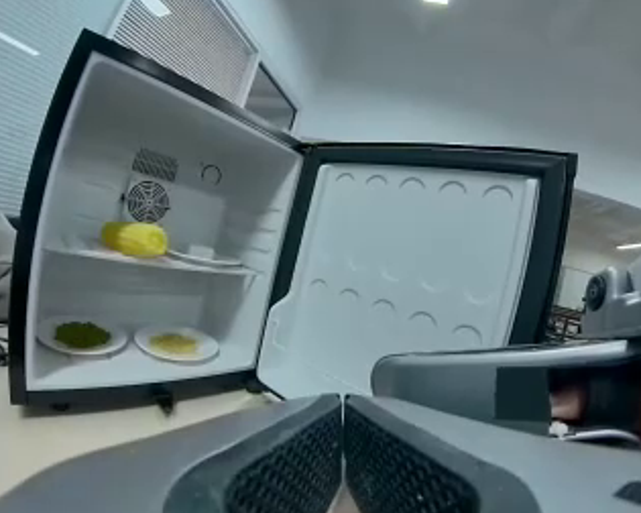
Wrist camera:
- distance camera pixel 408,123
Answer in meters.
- Roughly 2.628 m.
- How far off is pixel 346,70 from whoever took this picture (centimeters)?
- About 285.8 cm from the camera.
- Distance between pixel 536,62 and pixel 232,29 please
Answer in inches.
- ~102.3 in
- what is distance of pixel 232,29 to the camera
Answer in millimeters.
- Roughly 1732 mm from the viewpoint.
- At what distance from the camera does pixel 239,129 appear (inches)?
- Estimated at 17.7 in.
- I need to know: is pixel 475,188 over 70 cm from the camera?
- No.
